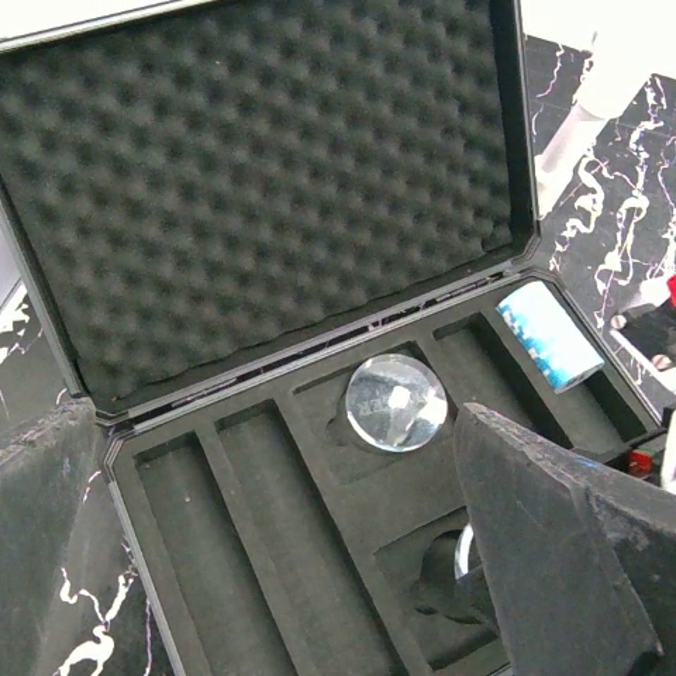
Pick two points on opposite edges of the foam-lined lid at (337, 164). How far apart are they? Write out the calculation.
True size ≈ 32.9 cm
Edges: (12, 239), (524, 122)
Size in the image = √((524 - 12)² + (239 - 122)²) = 525 px
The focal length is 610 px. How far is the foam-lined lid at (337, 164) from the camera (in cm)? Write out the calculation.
Depth = focal length · true size / size in the image = 610 · 32.9 / 525 = 38.2 cm
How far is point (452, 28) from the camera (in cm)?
38.4
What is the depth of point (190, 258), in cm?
36.9
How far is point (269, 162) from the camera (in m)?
0.369
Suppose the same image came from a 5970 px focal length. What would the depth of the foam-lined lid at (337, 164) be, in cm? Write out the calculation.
Depth = focal length · true size / size in the image = 5970 · 32.9 / 525 = 374.1 cm
